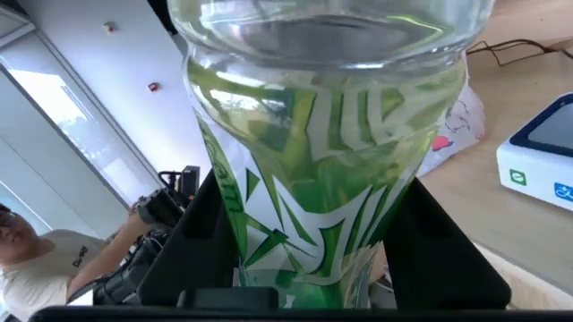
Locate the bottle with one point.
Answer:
(323, 161)

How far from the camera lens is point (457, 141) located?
448 mm

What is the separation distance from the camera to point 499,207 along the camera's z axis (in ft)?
1.138

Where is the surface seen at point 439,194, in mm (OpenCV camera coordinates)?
(219, 44, 418)

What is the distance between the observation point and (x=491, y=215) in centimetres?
34.3

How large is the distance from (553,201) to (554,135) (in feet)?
0.233

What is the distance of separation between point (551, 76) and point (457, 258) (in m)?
0.635

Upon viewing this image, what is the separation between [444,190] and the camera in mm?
419

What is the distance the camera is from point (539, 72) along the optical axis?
543 millimetres

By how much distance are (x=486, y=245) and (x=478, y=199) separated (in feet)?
0.248

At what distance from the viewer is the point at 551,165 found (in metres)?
0.285

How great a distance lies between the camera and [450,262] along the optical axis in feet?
0.240

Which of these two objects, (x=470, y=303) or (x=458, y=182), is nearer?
(x=470, y=303)

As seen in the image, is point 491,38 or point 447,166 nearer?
point 447,166

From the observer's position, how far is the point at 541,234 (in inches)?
11.57

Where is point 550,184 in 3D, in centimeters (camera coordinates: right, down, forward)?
(26.6, 2.1, 29.3)

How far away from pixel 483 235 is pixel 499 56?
0.567 meters

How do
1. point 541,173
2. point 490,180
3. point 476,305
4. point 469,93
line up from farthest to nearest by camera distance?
1. point 469,93
2. point 490,180
3. point 541,173
4. point 476,305
